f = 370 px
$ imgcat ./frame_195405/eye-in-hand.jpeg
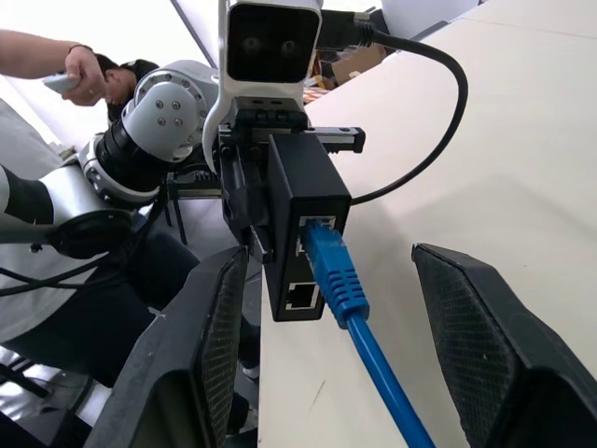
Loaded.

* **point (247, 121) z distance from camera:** 17.5 cm
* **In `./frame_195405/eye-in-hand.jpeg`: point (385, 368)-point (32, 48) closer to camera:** point (385, 368)
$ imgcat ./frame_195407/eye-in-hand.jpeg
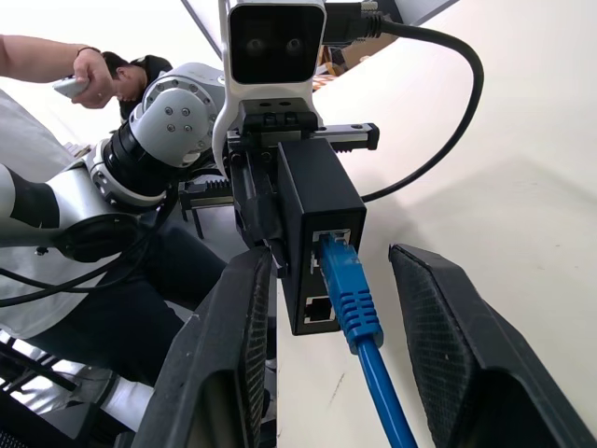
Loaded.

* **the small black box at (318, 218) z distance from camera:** 11.7 cm
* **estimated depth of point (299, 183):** 12.6 cm
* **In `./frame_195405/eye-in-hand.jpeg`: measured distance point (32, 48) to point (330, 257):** 99.0 cm
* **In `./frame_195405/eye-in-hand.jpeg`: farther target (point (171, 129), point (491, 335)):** point (171, 129)
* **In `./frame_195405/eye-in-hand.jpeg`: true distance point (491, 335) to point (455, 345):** 1.4 cm
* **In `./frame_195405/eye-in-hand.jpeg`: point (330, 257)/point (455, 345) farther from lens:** point (330, 257)
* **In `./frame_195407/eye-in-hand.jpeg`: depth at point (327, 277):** 11.4 cm
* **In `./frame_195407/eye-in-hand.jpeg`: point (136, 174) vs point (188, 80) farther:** point (136, 174)
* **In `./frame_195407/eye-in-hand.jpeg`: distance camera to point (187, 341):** 6.3 cm
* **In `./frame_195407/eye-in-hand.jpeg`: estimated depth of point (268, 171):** 16.4 cm
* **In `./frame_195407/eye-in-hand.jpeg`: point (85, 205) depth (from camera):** 29.5 cm
